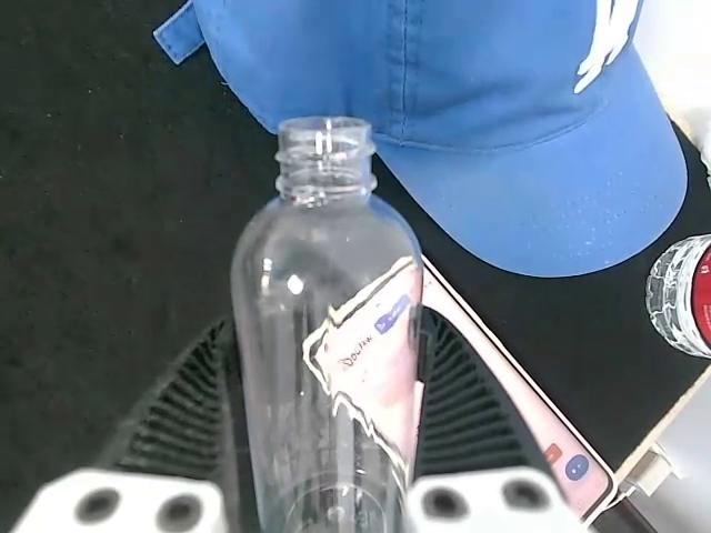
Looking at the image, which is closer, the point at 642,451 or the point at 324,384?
the point at 324,384

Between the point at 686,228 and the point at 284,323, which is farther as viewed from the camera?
the point at 686,228

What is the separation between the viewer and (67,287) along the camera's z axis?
21.9cm

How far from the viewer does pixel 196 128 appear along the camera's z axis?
232 millimetres

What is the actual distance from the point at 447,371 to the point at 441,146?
13.0cm

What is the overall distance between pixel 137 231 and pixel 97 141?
0.043 metres

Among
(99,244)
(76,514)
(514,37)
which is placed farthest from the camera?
(99,244)

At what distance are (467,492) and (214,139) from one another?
19.7 centimetres

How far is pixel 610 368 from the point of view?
0.256 m

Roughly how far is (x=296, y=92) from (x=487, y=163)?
0.302 feet

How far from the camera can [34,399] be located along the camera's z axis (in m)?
0.215

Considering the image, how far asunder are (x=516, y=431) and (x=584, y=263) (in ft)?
0.590

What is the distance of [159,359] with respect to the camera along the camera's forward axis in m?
0.223

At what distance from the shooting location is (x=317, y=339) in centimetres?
11.1

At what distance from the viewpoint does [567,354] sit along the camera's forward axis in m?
0.253

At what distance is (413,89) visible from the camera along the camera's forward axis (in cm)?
18.6

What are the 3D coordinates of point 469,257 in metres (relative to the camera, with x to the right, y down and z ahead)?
(0.059, -0.002, 0.248)

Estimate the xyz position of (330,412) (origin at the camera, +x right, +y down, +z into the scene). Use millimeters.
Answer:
(-4, 35, 116)

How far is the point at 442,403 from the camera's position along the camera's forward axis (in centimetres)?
10.0

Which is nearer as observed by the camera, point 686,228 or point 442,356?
point 442,356

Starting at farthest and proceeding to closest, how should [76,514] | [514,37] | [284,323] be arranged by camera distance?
[514,37], [284,323], [76,514]

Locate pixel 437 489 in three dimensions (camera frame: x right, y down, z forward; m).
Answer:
(0.013, 0.035, 0.077)

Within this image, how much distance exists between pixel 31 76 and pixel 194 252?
104 millimetres
